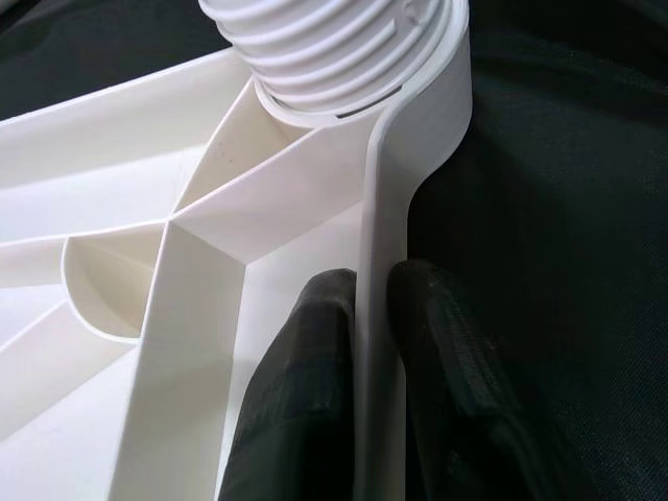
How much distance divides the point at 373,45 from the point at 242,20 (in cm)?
2.7

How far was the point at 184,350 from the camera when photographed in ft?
0.39

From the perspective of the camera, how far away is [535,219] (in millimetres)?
109

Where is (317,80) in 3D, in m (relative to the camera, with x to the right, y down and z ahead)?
(-0.005, -0.039, 0.097)

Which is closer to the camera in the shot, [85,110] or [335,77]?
[335,77]

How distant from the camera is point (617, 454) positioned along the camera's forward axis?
0.272 feet

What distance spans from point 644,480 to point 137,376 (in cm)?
11.0

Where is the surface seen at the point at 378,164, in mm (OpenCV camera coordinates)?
(9, -19, 94)

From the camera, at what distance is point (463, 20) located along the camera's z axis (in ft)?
0.33

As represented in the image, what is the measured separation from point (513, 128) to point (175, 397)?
0.391ft

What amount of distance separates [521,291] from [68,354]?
0.484 feet

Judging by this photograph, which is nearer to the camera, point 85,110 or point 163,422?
point 163,422

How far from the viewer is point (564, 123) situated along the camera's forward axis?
0.378 ft

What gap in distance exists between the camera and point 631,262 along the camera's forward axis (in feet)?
0.32

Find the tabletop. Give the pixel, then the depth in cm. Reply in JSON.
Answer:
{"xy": [379, 313], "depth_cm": 8.2}

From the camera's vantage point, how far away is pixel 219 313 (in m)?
0.14

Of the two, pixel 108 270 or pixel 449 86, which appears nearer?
pixel 449 86

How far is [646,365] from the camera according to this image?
8.7cm
